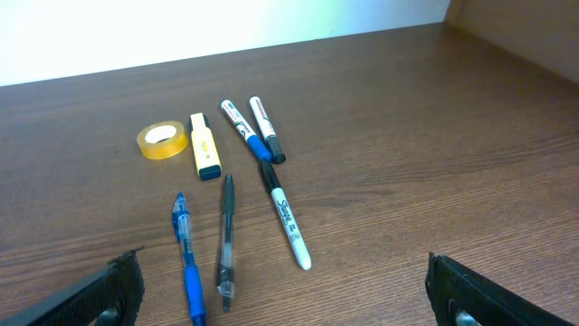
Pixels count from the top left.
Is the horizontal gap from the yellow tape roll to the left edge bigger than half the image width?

no

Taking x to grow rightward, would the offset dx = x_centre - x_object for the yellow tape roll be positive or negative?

positive

